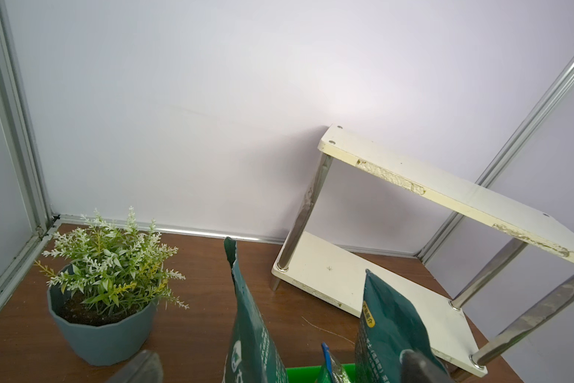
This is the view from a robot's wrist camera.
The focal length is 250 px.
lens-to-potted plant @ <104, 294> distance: 29.9cm.
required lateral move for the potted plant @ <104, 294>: Left.
